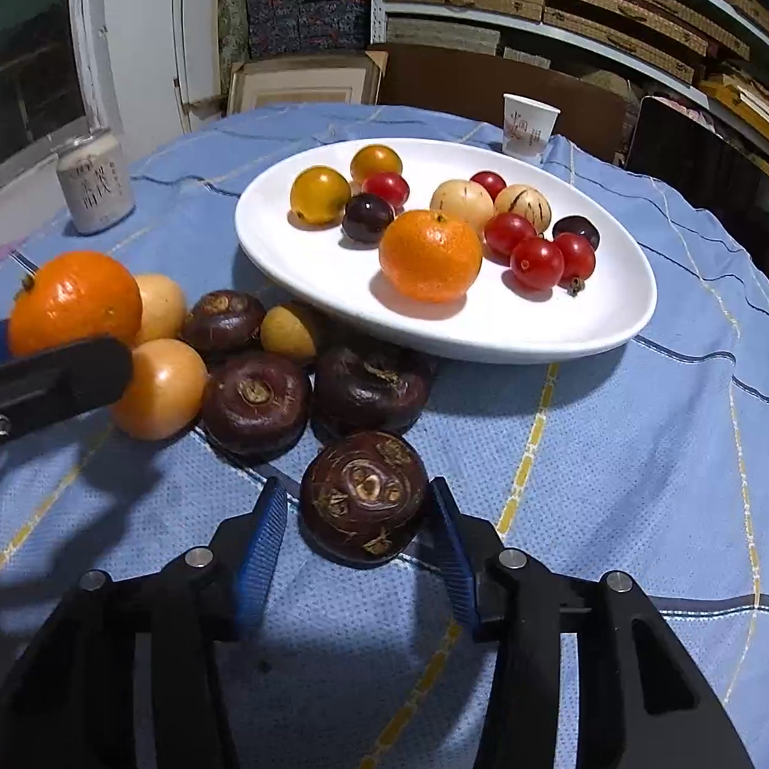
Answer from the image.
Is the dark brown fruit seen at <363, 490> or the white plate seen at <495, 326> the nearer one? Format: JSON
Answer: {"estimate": "dark brown fruit"}
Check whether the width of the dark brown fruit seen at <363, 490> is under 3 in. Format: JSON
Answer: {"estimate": true}
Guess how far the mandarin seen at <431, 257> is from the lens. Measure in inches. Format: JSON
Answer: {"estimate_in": 5.8}
